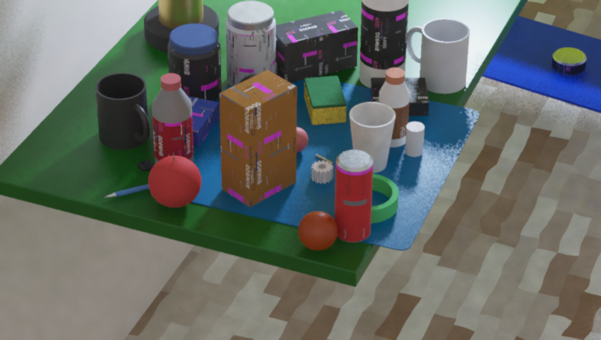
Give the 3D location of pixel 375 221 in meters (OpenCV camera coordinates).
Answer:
(0.112, 0.076, 2.545)

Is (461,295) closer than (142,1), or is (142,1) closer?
(142,1)

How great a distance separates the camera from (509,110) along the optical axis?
4.180 meters

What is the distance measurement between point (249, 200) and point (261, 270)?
1.115 m

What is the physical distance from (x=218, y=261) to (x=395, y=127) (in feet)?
3.576

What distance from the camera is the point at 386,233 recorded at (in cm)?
252.6

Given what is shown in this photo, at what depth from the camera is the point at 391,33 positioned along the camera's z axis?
2782mm

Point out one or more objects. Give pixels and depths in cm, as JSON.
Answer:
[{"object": "can", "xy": [354, 195], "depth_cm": 245.3}]

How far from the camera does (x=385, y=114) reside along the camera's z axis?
8.669 ft

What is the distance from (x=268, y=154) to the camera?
255.1 centimetres

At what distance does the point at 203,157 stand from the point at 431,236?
1186 mm

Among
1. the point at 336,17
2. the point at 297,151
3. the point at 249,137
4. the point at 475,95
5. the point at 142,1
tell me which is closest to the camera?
the point at 249,137

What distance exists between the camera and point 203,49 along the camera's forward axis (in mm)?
2738

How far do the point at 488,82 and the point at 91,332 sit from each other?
4.614 ft

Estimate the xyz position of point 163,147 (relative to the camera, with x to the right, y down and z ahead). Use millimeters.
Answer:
(-209, -34, 2626)

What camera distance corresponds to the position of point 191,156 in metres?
2.652

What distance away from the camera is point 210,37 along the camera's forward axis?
9.048 ft

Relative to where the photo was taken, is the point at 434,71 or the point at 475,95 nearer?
the point at 434,71
